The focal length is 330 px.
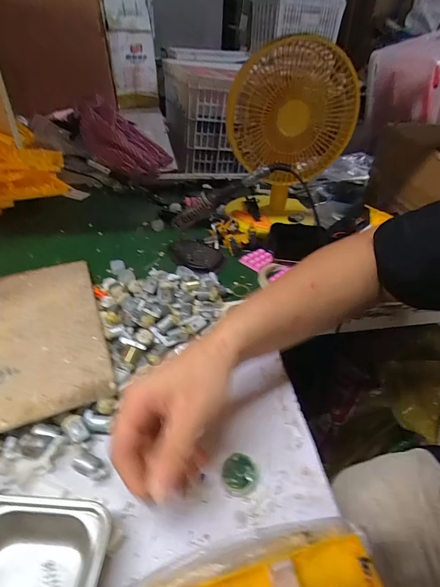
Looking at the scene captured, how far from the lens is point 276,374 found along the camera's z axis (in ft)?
1.333

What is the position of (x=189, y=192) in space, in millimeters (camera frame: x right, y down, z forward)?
(-77, -250, 810)

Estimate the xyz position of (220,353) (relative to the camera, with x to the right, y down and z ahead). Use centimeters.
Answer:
(0.0, 4.7, 25.4)

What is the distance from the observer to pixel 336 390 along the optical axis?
0.914 m

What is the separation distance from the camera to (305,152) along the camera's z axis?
56.4 cm

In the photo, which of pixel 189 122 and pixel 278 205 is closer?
pixel 278 205

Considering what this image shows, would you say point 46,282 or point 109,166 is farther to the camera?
point 109,166

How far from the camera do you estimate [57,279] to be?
1.639 ft

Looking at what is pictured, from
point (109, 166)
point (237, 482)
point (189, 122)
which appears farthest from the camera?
point (189, 122)

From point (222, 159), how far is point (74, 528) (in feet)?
4.837

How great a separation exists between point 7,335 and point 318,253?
38.2 cm

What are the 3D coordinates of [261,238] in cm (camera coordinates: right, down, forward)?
(8.0, -10.8, 63.8)

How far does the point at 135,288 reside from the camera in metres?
0.461

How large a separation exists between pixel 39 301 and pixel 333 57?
571 mm

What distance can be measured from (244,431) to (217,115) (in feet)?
4.211

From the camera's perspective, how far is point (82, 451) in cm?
31.1

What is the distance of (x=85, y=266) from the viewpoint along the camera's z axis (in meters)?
0.538

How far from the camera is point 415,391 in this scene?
615mm

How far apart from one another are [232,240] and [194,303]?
7.01 inches

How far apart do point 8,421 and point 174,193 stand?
0.639 metres

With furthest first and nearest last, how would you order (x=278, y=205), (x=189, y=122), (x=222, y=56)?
1. (x=222, y=56)
2. (x=189, y=122)
3. (x=278, y=205)

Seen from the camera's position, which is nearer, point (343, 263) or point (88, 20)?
point (343, 263)

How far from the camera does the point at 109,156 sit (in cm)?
79.9
